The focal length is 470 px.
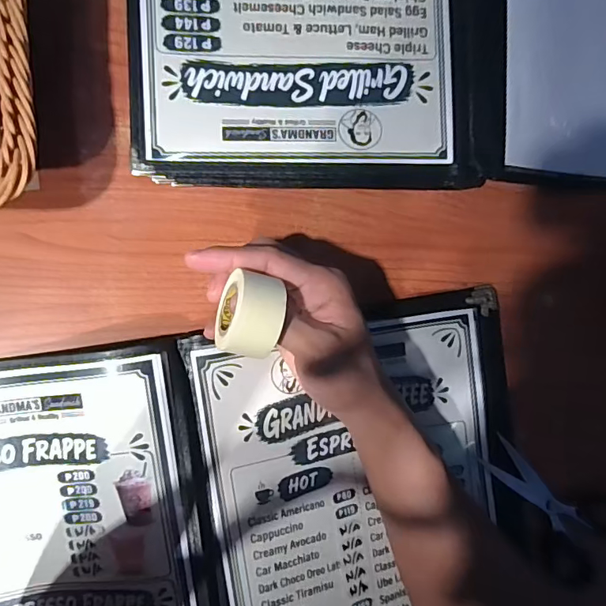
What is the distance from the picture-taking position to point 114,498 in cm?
29.6

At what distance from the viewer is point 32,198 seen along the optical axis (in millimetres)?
316

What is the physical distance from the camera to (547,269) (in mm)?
387

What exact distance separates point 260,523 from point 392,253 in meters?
0.22

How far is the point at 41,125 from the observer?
315 millimetres

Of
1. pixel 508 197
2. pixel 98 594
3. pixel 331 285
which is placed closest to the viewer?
pixel 331 285

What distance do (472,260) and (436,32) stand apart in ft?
0.54

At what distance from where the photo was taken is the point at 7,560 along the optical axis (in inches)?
11.77

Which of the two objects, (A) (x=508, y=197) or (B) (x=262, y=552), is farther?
(A) (x=508, y=197)

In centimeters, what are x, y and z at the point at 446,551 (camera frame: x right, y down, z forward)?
(9.0, 16.0, 29.9)

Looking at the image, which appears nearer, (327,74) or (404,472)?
(404,472)

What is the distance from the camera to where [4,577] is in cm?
29.8

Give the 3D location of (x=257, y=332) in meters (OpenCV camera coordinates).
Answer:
(-0.025, 0.016, 0.245)

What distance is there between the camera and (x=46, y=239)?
0.32 metres

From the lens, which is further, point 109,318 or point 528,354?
point 528,354

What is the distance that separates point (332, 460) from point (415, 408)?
0.244 feet

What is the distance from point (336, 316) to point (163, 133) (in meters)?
0.17

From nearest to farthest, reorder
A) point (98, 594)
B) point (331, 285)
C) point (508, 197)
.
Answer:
point (331, 285) < point (98, 594) < point (508, 197)

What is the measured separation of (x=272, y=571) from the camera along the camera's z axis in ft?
1.04

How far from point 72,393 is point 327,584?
0.22 m

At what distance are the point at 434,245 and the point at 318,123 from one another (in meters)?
0.12

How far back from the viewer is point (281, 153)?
0.33 m

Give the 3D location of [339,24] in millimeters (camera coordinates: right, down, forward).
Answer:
(23, -190, 343)
